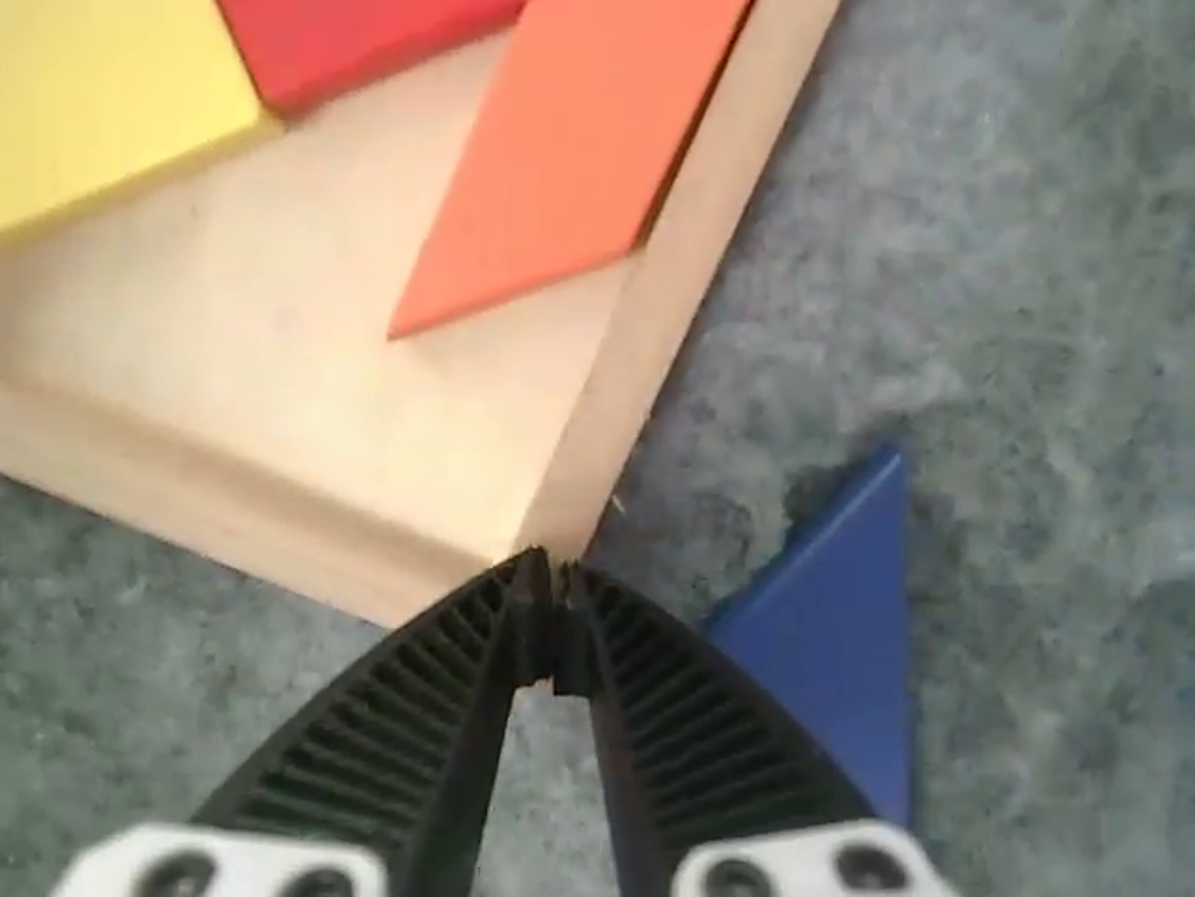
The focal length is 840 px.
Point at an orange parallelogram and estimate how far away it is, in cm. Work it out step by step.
Position in the image: (600, 85)
Opposite edges: (474, 123), (653, 208)
Apparent size = sqrt((653 - 474)**2 + (208 - 123)**2) = 198 px
Actual size ~ 2.6 cm
Depth = focal length * actual size / apparent size = 840 * 2.6 / 198 = 11.0 cm
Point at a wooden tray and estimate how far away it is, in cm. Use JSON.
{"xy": [206, 384], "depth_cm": 12.3}
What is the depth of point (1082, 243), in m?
0.119
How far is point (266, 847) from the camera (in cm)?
7.3
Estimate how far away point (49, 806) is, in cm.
14.0
